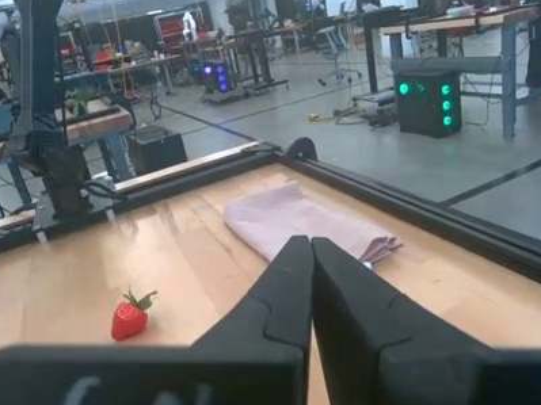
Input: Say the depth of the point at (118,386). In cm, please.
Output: approximately 3.5 cm
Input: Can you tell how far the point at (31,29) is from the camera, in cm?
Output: approximately 64.0 cm
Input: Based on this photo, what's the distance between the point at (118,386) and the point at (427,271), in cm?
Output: approximately 41.9 cm
